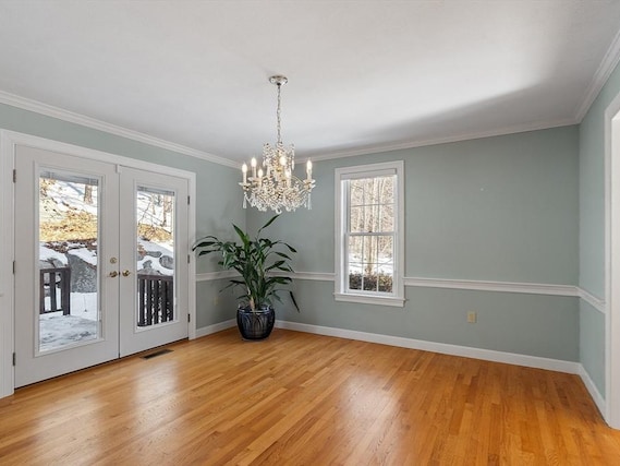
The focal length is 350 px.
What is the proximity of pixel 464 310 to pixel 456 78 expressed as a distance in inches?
97.1

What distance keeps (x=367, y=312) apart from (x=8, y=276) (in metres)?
3.58

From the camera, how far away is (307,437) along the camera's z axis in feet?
7.34

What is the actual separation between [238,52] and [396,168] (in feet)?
8.40

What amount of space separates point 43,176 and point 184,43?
6.76 ft

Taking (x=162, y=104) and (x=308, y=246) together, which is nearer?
(x=162, y=104)

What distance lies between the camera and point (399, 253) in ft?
13.8

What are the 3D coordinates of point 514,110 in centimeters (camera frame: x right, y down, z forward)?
(187, -111, 308)

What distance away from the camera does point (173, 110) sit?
10.4ft

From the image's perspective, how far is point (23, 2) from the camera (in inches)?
69.5

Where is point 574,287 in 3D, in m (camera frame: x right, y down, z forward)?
(2.56, 0.53, 3.25)

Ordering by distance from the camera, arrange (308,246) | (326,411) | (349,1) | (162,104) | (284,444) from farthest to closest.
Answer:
(308,246), (162,104), (326,411), (284,444), (349,1)

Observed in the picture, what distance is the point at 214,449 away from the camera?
2121 millimetres

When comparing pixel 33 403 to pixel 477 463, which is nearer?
pixel 477 463

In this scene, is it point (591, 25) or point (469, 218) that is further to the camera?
point (469, 218)

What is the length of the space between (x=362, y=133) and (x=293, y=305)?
2.59 m

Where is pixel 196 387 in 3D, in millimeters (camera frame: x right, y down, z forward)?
(-967, 1327, 3003)

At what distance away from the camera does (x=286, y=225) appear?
5.06 metres

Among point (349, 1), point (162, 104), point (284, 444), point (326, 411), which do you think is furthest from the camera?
point (162, 104)

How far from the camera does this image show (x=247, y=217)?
213 inches

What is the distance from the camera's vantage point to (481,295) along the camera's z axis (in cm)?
371

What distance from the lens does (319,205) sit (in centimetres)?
477

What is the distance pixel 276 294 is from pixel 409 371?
2337mm
